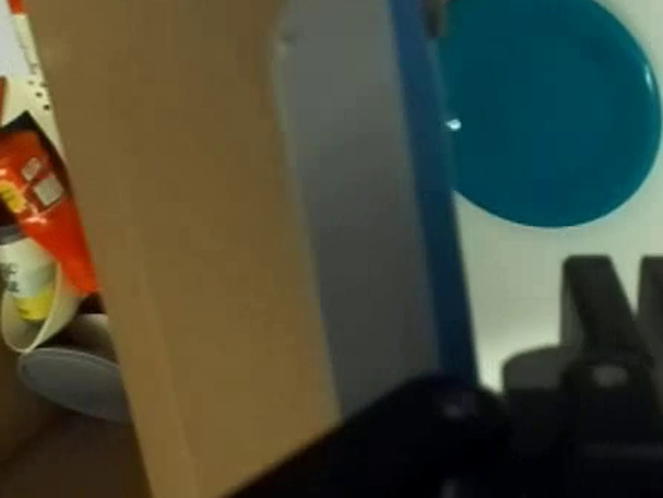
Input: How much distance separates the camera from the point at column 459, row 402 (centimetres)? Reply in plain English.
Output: In this image, the depth of the point at column 459, row 402 is roughly 12.0 centimetres.
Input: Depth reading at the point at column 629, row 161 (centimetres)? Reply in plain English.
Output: The camera depth at the point at column 629, row 161 is 39.4 centimetres.
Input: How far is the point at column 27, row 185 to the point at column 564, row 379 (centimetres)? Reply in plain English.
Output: The segment joining the point at column 27, row 185 and the point at column 564, row 379 has a length of 39.1 centimetres.
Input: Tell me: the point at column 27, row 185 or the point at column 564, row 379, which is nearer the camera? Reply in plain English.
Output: For the point at column 27, row 185 versus the point at column 564, row 379, closer to the camera is the point at column 564, row 379.
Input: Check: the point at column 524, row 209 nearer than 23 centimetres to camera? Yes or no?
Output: no
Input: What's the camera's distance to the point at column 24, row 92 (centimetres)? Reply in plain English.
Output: In camera coordinates, the point at column 24, row 92 has a depth of 47.5 centimetres.
